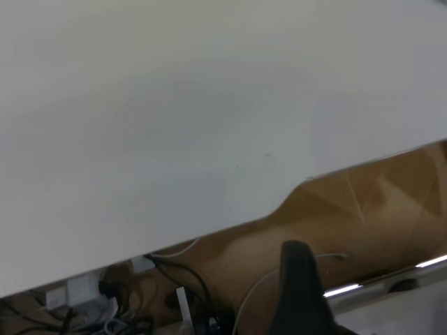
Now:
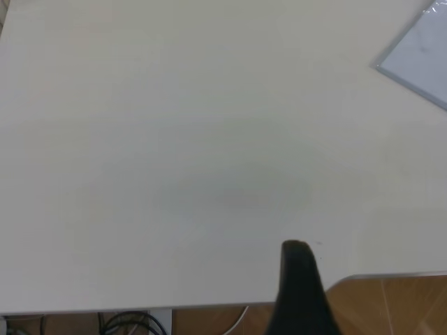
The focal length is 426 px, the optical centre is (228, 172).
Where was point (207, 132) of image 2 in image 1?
[121, 58]
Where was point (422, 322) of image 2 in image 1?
[379, 176]
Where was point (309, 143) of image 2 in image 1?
[237, 46]
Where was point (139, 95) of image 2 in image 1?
[29, 29]
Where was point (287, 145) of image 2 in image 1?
[214, 54]
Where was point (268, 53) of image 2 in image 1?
out of view
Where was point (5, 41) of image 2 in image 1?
out of view
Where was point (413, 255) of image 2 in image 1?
[363, 143]
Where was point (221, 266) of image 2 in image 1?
[174, 203]
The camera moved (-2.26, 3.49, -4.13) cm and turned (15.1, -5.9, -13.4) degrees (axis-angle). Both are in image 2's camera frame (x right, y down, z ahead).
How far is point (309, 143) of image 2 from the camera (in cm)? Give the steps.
Match in image 1: (237, 46)
Lens distortion: small
Corrected for the turn = (237, 46) rotated by (-15.1, 5.9, 13.4) degrees = (295, 171)
Shift in y = 171 − 143 = 28 px
Pixels from centre = 171 − 172 = -1 px
Depth = (focal length × move down − pixels from centre × move ahead) / shift = (426 × 3.49 − (-1) × (-4.13)) / 28 = (1486.74 − 4.13) / 28 = 1482.61 / 28 = 53.0 cm
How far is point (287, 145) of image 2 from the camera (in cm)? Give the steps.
Match in image 1: (214, 54)
Lens distortion: small
Corrected for the turn = (214, 54) rotated by (-15.1, 5.9, 13.4) degrees = (271, 173)
Shift in y = 173 − 145 = 28 px
Pixels from centre = 173 − 172 = 1 px
Depth = (focal length × move down − pixels from centre × move ahead) / shift = (426 × 3.49 − 1 × (-4.13)) / 28 = (1486.74 − (-4.13)) / 28 = 1490.87 / 28 = 53.2 cm
